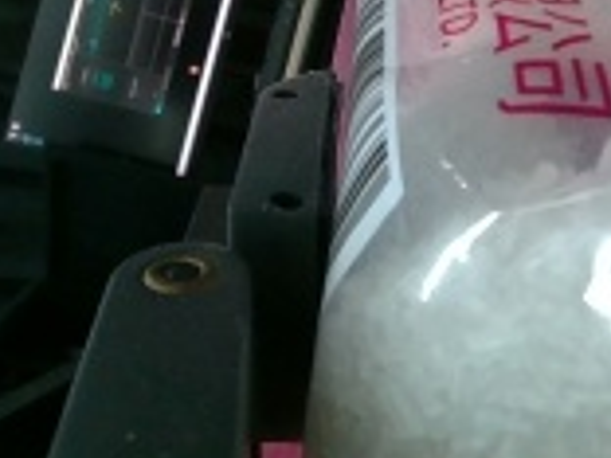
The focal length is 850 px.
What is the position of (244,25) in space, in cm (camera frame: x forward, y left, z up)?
(178.5, 12.6, 43.1)

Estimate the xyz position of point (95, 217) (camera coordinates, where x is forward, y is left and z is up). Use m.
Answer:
(2.043, 0.485, 0.031)

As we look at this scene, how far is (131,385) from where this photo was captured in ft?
0.223

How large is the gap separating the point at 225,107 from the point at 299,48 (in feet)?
1.529

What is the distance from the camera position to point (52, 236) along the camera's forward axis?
214.3 centimetres

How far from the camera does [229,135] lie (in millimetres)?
1866

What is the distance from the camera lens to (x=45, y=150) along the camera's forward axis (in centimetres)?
186.3

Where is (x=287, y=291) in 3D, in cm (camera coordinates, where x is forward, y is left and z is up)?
(9.0, 0.2, -0.6)

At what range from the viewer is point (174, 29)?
176.3 centimetres

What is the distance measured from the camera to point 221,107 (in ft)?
6.045

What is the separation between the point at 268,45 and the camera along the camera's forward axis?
5.661ft

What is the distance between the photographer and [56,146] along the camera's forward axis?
185.3 centimetres

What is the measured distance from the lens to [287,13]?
156.5 centimetres

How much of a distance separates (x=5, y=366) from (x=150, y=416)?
2.048m
